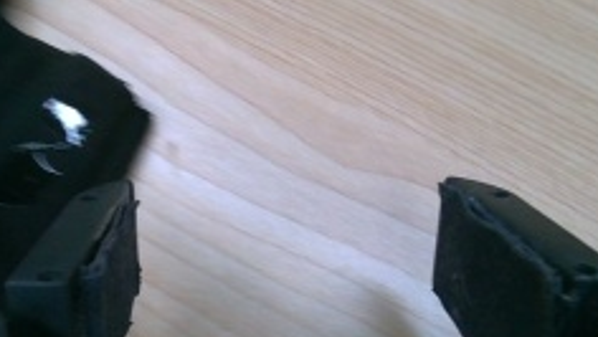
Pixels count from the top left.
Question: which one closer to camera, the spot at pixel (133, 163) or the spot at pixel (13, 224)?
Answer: The spot at pixel (13, 224) is the nearer one.

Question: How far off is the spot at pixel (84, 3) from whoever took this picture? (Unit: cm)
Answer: That's 15.7 cm.

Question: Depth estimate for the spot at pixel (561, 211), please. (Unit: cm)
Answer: 13.6 cm or so.

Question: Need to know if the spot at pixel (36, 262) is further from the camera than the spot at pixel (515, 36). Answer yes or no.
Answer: No

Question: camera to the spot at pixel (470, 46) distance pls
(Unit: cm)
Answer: Its depth is about 16.0 cm.

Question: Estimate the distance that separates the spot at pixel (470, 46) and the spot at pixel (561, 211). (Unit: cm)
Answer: About 5.2 cm apart.

